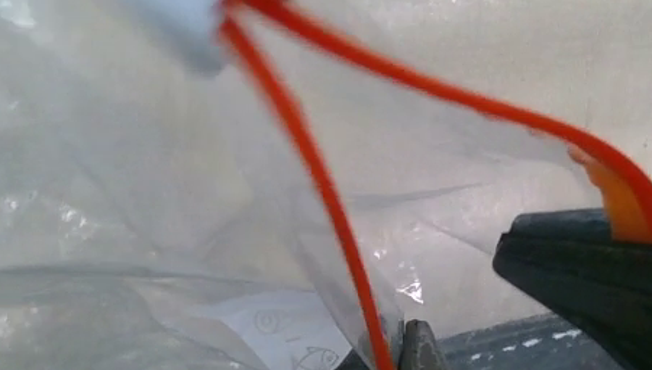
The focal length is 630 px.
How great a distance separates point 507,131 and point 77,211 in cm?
19.9

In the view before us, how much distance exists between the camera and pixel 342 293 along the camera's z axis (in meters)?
0.307

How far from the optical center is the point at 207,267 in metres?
0.294

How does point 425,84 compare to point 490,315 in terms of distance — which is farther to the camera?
point 490,315

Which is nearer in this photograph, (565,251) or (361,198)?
(565,251)

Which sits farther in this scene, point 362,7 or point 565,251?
point 362,7

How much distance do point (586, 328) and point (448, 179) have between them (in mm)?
185

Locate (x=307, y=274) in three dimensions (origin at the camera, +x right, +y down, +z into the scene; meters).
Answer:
(-0.007, 0.043, 0.302)

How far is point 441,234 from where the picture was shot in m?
0.312

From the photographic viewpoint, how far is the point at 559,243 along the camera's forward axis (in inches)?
4.70

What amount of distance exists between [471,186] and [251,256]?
113 millimetres

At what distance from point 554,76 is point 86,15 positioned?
0.697 ft

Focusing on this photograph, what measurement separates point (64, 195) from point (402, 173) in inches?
5.71

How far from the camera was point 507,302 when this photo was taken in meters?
0.326

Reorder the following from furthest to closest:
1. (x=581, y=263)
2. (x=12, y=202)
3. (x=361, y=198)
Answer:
(x=361, y=198) → (x=12, y=202) → (x=581, y=263)

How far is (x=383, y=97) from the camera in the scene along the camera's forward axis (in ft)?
0.966

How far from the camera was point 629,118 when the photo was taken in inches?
12.64

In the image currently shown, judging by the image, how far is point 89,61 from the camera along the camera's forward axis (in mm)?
271

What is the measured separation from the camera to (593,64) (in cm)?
31.1

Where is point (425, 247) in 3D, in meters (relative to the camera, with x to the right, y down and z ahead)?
(0.051, 0.031, 0.312)

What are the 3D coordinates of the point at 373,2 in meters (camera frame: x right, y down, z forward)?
(0.022, -0.082, 0.286)

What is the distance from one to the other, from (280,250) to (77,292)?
8.6cm

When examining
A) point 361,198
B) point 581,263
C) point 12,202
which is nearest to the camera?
point 581,263
